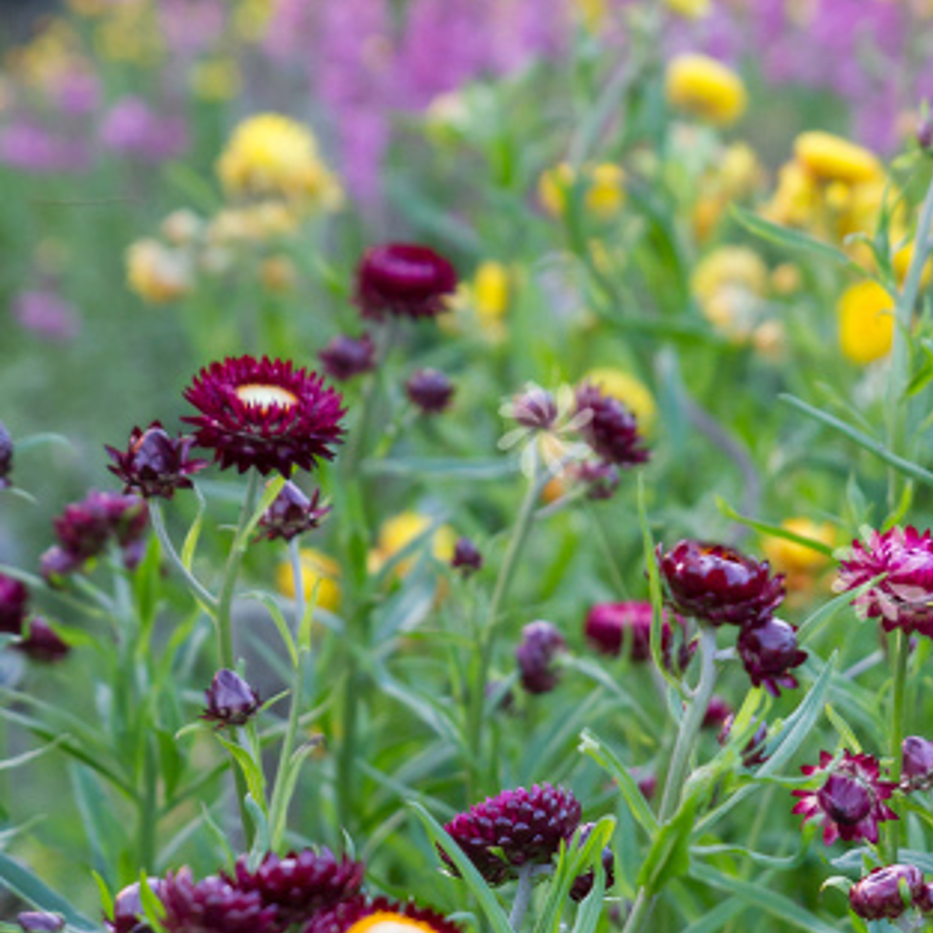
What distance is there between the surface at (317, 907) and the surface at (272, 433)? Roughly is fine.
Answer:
0.22 m
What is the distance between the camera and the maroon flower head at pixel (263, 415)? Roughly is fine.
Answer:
1.09 m
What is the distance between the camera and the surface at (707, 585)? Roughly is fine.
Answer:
1.03 m
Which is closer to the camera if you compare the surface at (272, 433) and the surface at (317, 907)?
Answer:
the surface at (317, 907)
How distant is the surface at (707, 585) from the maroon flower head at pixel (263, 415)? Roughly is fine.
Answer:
0.17 m
